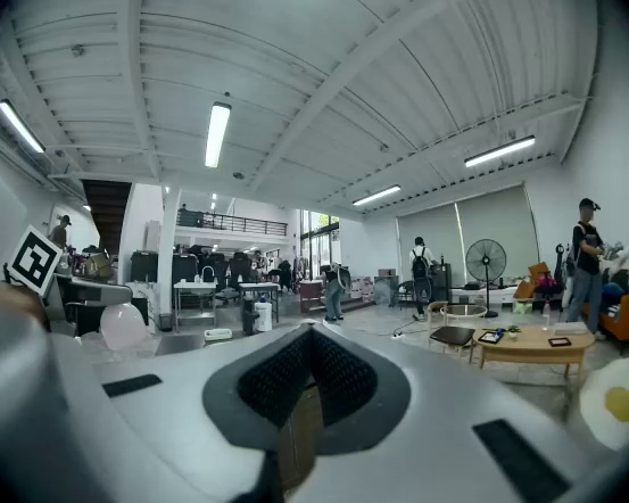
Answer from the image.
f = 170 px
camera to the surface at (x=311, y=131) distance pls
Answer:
Close to 2.21 meters.
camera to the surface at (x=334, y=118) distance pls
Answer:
Close to 1.96 meters.
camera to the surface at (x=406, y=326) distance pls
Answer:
Close to 3.06 meters.
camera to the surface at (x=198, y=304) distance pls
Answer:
Close to 3.45 meters.
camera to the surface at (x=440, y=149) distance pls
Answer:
Close to 2.23 meters.
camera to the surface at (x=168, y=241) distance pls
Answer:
Close to 2.80 meters.
